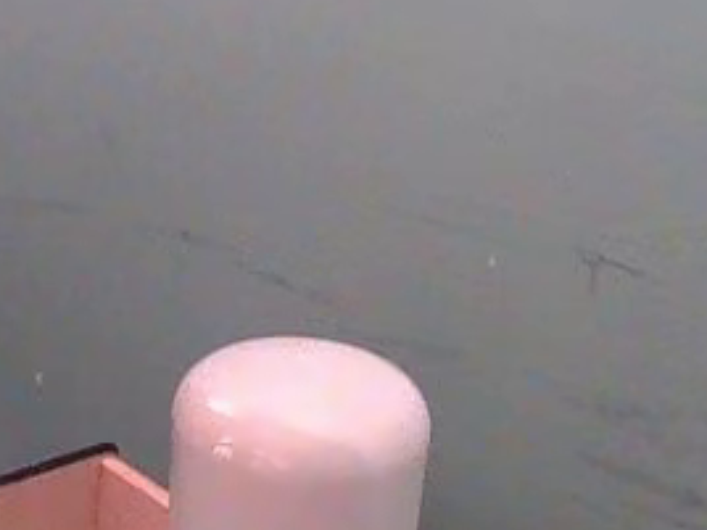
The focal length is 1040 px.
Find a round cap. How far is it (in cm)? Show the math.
Pixel: (299, 433)
Opposite edges: (172, 478), (423, 478)
Span in pixels = 423 − 172 = 251 px
Physical span ≈ 3.1 cm
Distance from the camera = focal length × physical span ÷ span in pixels = 1040 × 3.1 ÷ 251 = 12.8 cm
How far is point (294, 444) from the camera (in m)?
0.12
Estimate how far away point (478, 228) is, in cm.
33.2
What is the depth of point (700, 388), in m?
0.29
